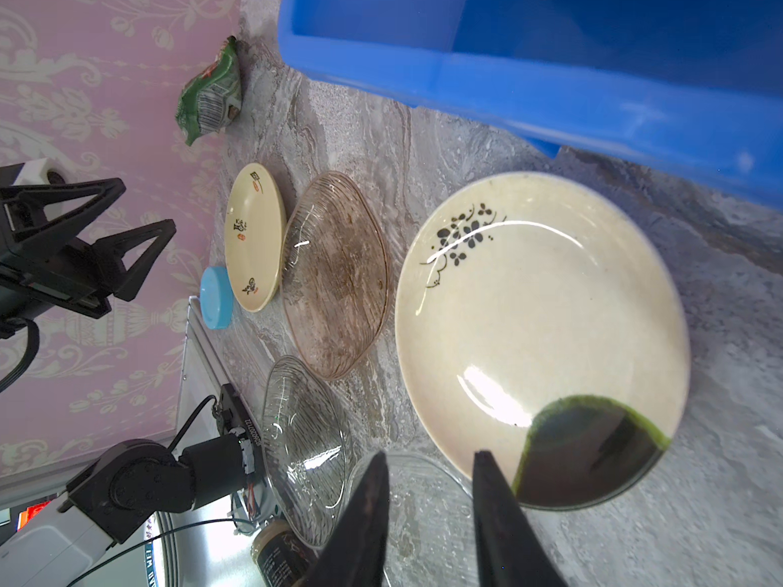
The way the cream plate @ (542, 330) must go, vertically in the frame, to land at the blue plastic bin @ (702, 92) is up.
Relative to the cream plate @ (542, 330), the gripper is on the left.
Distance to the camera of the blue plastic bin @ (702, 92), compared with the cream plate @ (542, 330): closer.
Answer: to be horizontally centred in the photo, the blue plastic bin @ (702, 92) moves left.
